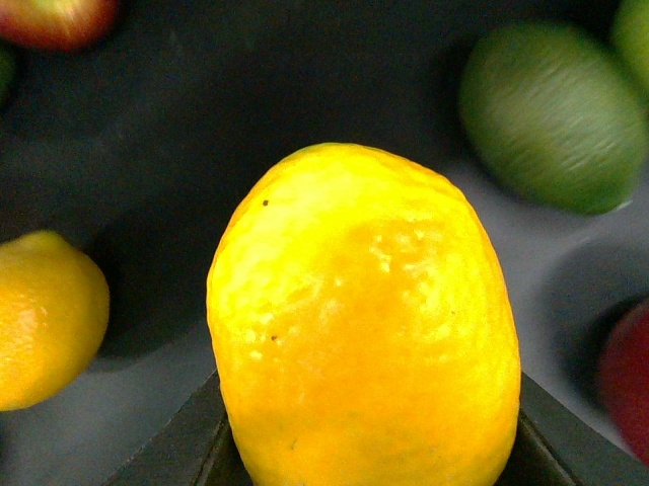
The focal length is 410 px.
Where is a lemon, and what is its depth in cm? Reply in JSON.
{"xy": [366, 314], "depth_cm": 5.9}
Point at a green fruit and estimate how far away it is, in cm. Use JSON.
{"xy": [553, 115], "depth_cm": 15.1}
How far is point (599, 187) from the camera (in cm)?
15.7
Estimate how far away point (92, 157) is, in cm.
24.0
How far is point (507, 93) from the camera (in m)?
0.159
